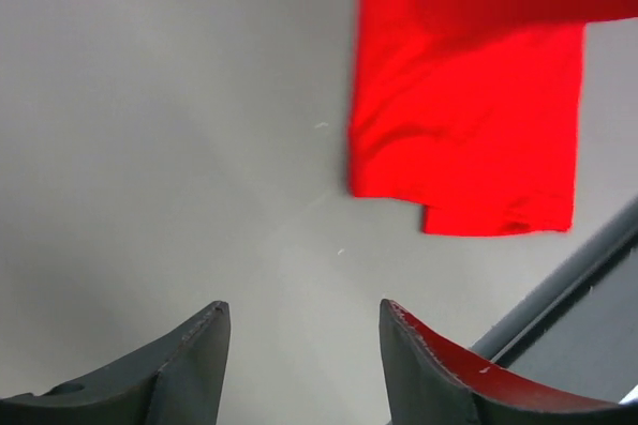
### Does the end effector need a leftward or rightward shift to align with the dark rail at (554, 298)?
The dark rail at (554, 298)? right.

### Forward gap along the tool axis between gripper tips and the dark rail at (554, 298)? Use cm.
About 13.4 cm.

